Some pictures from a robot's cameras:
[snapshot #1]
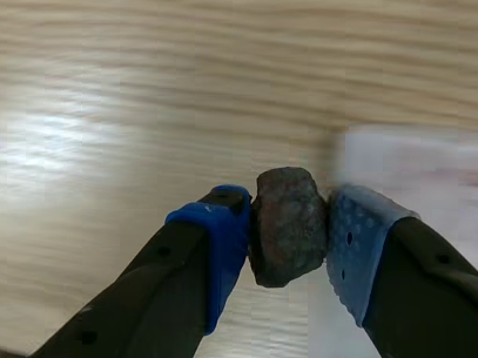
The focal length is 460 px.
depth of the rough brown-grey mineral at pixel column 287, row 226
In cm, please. 12.6
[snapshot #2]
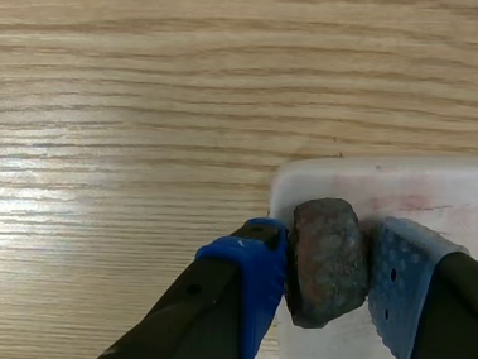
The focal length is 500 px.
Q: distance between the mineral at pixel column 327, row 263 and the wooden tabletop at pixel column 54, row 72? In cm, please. 7.9
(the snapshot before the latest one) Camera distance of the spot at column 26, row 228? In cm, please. 16.2
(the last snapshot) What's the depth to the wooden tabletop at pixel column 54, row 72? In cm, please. 12.0
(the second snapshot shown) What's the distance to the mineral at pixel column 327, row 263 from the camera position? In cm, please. 12.3
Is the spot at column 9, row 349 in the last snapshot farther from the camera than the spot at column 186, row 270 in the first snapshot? yes
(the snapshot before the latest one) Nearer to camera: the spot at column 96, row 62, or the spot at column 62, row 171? spot at column 96, row 62
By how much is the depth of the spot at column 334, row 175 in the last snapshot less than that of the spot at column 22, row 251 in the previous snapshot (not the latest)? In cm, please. 5.9
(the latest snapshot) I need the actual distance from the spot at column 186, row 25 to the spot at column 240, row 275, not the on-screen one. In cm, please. 5.5
